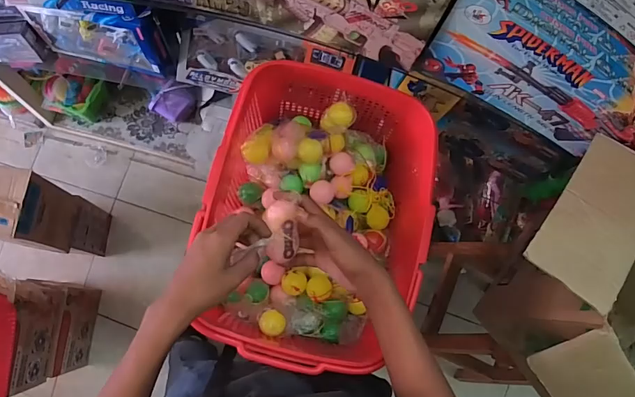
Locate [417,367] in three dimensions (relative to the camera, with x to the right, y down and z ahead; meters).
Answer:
(0.114, 0.178, 0.433)

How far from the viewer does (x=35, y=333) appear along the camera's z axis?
883mm

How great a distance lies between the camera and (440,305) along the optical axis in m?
1.130

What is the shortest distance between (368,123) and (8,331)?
852mm

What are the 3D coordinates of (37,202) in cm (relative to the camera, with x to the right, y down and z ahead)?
(-64.9, -1.2, 85.7)

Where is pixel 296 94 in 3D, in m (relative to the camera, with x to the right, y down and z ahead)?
(-0.039, -0.220, 0.896)

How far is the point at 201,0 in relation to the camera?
0.590 metres

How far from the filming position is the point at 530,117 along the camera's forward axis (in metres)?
0.621

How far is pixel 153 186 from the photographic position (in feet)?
4.691

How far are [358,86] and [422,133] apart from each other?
125 mm

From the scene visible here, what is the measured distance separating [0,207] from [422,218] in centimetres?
88.4

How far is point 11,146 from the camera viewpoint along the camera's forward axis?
136.5cm

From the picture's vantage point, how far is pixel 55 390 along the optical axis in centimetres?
123.4

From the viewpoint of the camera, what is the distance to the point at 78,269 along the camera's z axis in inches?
51.72

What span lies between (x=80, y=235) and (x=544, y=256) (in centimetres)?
118.5

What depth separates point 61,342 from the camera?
1027 millimetres
